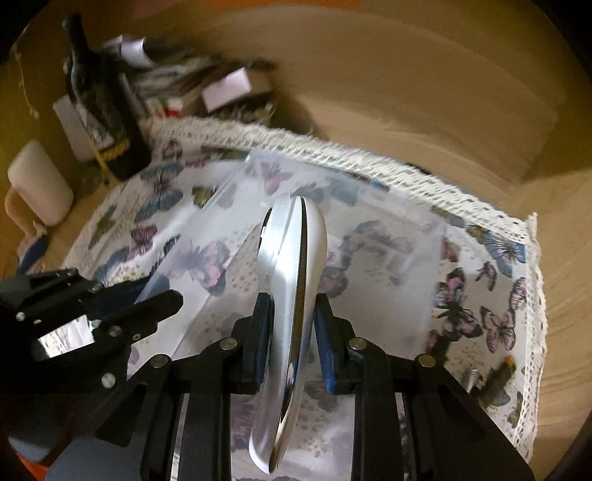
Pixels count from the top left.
[request] From where this photo was taken, how far away is point (190, 278)?
a) 195 mm b) 284 mm
[reply] a
[request] From where this photo was taken, how far away is point (484, 226)?
a) 726 mm b) 223 mm c) 402 mm d) 123 mm
[reply] b
[request] From where this photo was taken, how far away is point (133, 243)?
a) 532 mm b) 211 mm c) 133 mm d) 335 mm
[reply] b
[request] From where this photo was taken, how far away is point (202, 268)?
a) 99 mm b) 407 mm c) 200 mm
[reply] c
[request] From where this photo was taken, how far away is point (240, 253)?
a) 209 mm b) 296 mm
[reply] a
[request] From where this photo was taken, how far away is point (283, 390)?
a) 47 mm b) 87 mm c) 13 mm d) 25 mm
[reply] b
[request] Tell me the distance from the viewpoint to point (325, 353).
a) 175 mm b) 38 mm c) 81 mm
[reply] c
